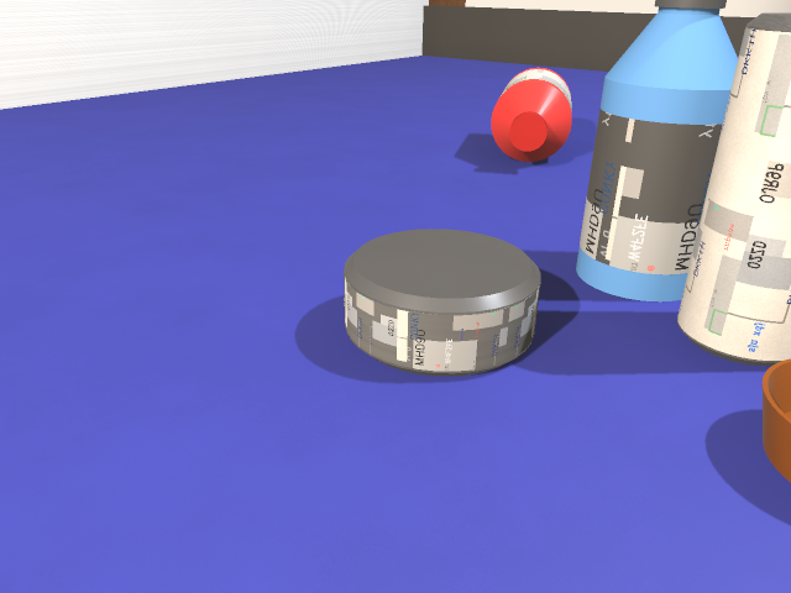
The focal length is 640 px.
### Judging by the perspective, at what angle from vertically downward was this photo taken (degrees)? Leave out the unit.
64

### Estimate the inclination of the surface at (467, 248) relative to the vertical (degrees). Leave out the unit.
90

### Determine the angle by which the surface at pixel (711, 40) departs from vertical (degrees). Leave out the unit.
34

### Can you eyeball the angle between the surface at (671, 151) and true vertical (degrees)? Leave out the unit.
0

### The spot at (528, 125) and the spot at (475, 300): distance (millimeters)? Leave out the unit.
317

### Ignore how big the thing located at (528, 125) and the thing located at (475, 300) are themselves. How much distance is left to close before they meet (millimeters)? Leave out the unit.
239

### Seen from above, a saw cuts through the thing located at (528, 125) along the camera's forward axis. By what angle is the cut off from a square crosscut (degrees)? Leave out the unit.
76

